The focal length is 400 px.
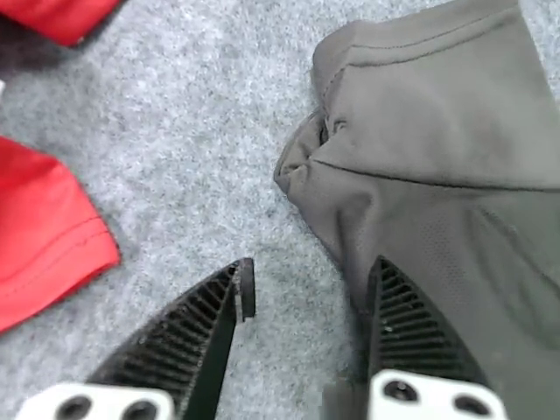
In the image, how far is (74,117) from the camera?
5.77 inches

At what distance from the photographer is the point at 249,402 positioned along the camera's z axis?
147mm

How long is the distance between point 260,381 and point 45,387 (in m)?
0.075

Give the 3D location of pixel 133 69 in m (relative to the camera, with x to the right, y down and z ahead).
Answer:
(-0.051, -0.051, 0.151)

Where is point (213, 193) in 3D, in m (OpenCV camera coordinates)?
(-0.021, -0.004, 0.151)

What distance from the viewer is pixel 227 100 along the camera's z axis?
0.155 metres

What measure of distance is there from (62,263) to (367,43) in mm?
132

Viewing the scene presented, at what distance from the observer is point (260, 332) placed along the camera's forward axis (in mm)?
149

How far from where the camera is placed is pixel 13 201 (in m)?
0.137

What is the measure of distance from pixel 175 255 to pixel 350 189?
6.8 cm

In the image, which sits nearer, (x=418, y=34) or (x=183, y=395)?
(x=183, y=395)

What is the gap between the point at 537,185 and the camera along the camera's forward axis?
0.150m

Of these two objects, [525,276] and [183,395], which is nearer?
[183,395]

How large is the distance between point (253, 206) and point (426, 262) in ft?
0.222

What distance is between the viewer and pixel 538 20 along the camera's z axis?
6.90 inches

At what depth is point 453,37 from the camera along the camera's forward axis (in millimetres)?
152

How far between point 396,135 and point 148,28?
4.02 inches

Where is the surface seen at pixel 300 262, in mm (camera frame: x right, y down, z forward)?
(12, 22, 153)

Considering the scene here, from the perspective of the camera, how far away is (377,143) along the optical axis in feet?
0.475

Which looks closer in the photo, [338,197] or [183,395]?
[183,395]

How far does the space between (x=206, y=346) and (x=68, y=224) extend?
0.252 feet
